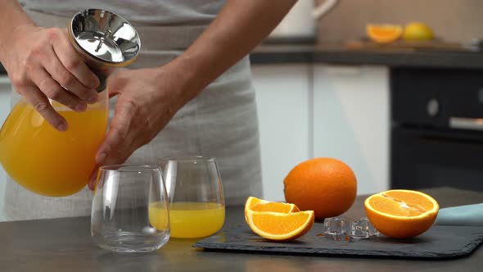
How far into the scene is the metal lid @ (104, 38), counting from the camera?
1.55 m
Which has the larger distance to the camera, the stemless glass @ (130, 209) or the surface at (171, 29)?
the surface at (171, 29)
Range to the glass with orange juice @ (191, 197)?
1.56 m
